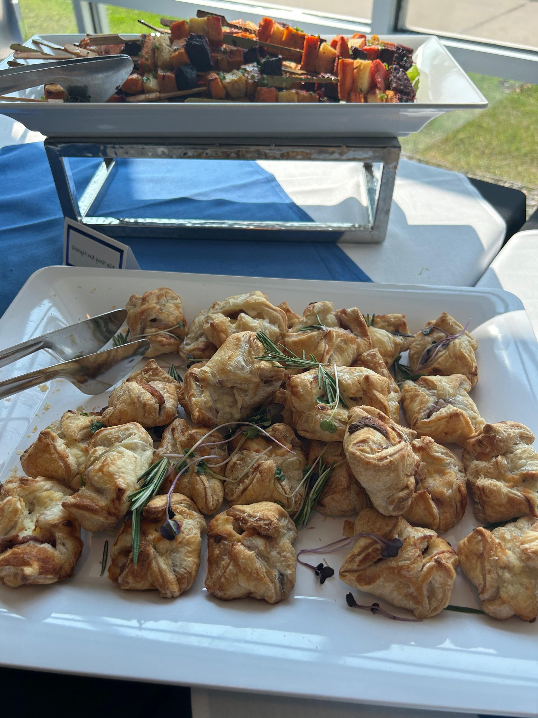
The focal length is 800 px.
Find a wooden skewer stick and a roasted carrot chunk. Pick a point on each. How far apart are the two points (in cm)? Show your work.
Wooden skewer stick: at (163, 95), depth ≈ 71.2 cm
Roasted carrot chunk: at (345, 77), depth ≈ 71.7 cm
Gap across the image ≈ 16.4 cm
Depth gap = 71.7 − 71.2 = 0.5 cm
Straight-line distance = √(gap across the image² + depth gap²) = √(16.4² + 0.5²) = 16.4 cm
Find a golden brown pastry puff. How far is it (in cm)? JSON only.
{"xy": [404, 568], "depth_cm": 46.7}
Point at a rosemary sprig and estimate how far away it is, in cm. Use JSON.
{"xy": [144, 497], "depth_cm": 48.2}
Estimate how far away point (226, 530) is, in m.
0.476
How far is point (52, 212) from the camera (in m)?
0.800
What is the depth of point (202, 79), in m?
0.727
